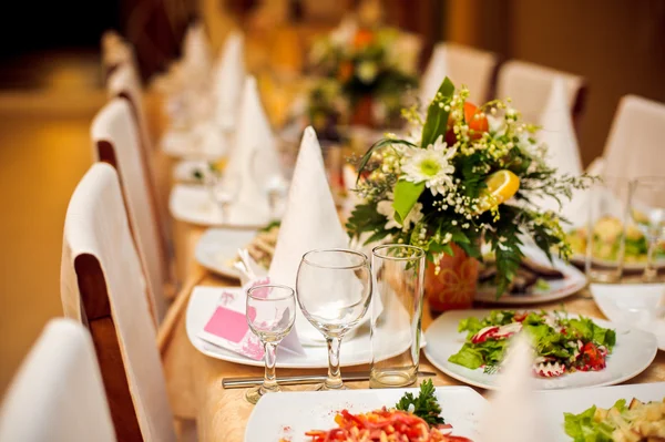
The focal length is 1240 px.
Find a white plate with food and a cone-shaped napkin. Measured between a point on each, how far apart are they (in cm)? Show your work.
White plate with food: pixel (553, 332), depth ≈ 132.0 cm
Cone-shaped napkin: pixel (306, 224), depth ≈ 142.4 cm
Difference across the image ≈ 29.0 cm
Depth difference = 142.4 − 132.0 = 10.4 cm
Straight-line distance = √(difference across the image² + depth difference²) = √(29.0² + 10.4²) = 30.8 cm
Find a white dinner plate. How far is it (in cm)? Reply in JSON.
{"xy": [615, 370], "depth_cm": 131.0}
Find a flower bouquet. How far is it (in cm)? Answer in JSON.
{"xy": [462, 192], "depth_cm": 140.6}
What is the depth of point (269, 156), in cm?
195.6
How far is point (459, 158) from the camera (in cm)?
142.5
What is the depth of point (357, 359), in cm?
133.1
